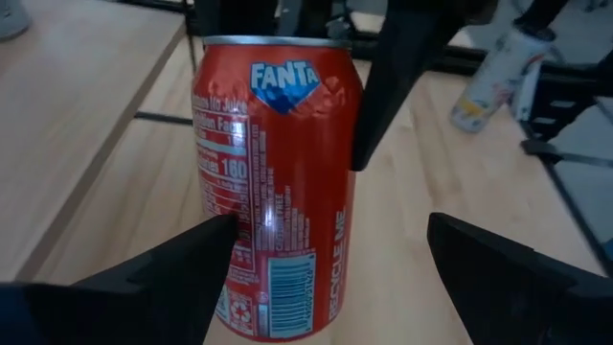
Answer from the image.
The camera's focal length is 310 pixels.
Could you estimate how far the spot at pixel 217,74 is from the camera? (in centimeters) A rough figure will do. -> 10 centimeters
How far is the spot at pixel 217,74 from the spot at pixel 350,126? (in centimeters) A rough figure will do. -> 5 centimeters
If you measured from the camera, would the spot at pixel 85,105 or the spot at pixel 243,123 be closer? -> The spot at pixel 243,123
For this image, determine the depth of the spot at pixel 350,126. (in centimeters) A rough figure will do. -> 11 centimeters
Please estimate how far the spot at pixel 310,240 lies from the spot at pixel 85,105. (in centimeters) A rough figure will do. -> 20 centimeters
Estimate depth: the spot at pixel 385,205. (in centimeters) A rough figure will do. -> 38 centimeters
